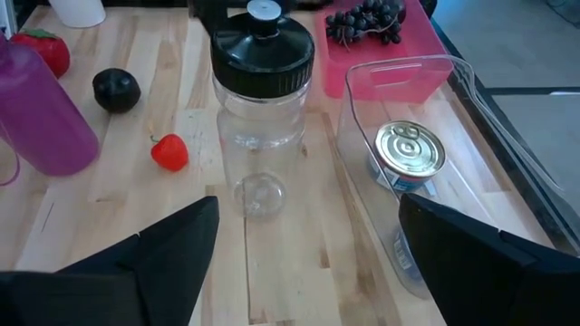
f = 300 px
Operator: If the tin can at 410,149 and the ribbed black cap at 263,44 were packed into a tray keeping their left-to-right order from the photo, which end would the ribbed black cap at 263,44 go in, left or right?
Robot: left
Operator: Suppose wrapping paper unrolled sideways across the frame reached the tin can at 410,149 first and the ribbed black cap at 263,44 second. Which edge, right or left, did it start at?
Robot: right
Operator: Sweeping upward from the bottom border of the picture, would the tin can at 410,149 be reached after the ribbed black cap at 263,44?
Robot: no
